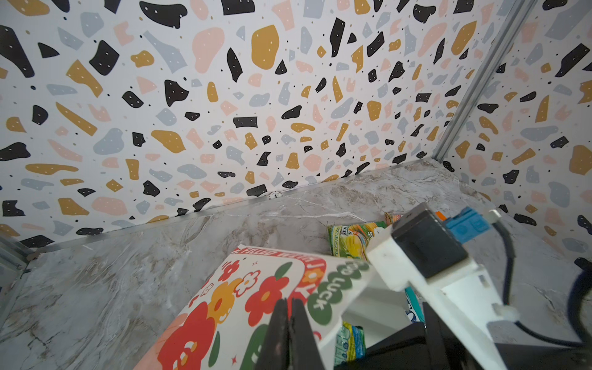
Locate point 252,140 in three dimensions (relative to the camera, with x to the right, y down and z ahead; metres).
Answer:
(-0.093, -0.121, 0.489)

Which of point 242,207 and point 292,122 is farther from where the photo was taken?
point 242,207

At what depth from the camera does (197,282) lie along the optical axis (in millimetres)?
410

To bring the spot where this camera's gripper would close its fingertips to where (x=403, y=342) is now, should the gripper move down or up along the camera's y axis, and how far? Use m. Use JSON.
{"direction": "down", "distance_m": 0.046}

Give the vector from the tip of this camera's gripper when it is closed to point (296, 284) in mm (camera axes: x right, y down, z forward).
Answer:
(4, 8, 52)

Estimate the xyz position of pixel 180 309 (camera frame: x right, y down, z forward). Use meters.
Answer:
(-0.204, 0.194, 0.378)

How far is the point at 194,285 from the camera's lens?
16.00 inches

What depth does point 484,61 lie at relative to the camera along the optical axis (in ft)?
1.87

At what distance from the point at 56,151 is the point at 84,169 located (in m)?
0.04

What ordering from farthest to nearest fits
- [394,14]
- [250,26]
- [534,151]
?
[534,151] → [394,14] → [250,26]

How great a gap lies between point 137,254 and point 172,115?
288mm

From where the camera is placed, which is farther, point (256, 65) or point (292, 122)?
point (292, 122)

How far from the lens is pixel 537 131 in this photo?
525 mm

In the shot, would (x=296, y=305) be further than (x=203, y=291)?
No

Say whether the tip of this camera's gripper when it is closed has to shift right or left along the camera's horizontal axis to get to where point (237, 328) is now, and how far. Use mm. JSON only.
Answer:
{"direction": "left", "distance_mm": 36}

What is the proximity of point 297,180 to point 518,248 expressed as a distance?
0.56 m

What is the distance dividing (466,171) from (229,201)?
0.78m

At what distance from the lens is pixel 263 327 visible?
12.8cm

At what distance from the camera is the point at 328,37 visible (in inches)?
16.00

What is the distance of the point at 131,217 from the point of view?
502mm

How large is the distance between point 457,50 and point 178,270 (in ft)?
2.70

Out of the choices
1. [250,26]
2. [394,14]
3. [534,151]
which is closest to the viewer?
[250,26]

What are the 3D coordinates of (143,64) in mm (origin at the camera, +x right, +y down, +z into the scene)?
(-241, -200, 335)

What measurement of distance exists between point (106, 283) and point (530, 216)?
1.04 m

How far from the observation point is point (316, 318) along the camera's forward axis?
0.377 ft

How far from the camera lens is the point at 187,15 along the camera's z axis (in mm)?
318

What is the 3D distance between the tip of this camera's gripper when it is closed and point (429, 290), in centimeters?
8.0
